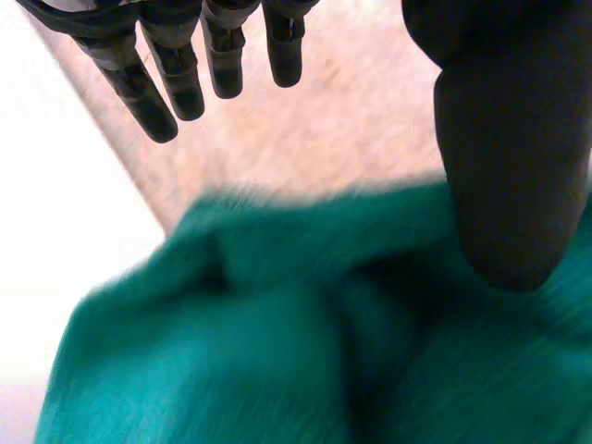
range to pixel 146,172 (inches): 20
range to pixel 389,89 (inches): 20
range to pixel 90,74 (inches): 20
range to pixel 89,92 (inches): 20
range to pixel 263,178 (inches): 20
range to pixel 309,141 (inches): 20
